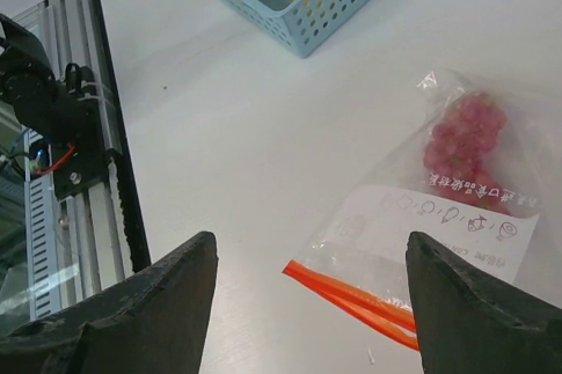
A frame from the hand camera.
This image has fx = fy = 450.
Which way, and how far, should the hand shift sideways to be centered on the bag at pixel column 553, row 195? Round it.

21 centimeters to the right

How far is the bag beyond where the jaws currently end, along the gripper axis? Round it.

16 centimeters

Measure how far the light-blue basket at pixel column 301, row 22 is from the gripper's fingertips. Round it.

40 centimeters

